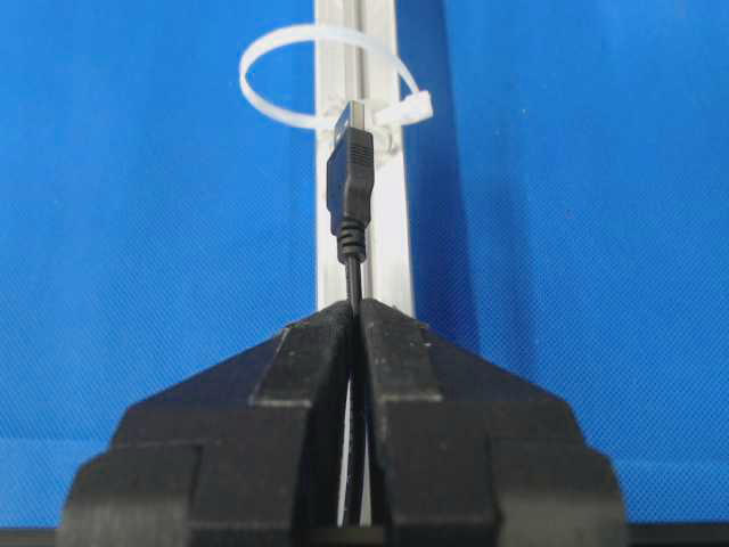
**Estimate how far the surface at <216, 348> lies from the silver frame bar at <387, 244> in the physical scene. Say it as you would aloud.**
Seven centimetres

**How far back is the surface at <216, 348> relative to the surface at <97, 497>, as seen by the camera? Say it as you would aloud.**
Seventeen centimetres

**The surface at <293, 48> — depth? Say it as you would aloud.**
Thirty centimetres

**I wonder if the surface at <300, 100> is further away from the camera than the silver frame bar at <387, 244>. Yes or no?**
Yes

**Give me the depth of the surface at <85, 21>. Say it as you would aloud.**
Thirty centimetres

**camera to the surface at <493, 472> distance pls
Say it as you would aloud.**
Eight centimetres

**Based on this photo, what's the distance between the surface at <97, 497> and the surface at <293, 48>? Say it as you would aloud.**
Twenty-five centimetres

